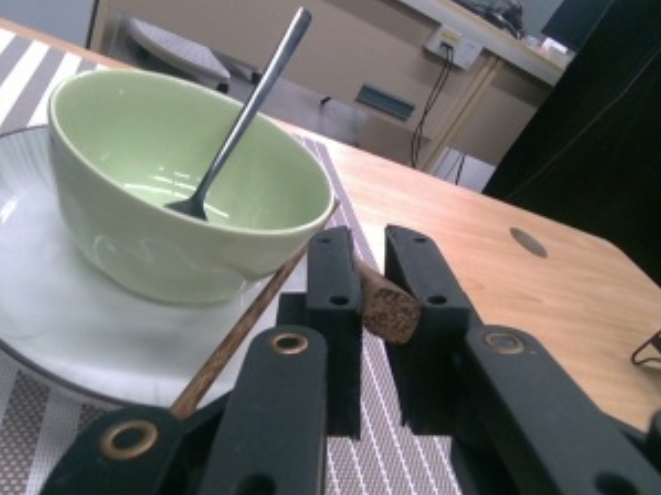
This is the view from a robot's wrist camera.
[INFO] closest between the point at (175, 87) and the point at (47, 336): The point at (47, 336)
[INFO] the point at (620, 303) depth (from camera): 20.5 in
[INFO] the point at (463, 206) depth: 20.6 in
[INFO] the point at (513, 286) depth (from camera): 16.8 in
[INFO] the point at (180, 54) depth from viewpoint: 71.8 in
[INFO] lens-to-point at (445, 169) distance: 78.1 in
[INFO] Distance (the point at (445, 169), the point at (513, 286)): 64.1 in
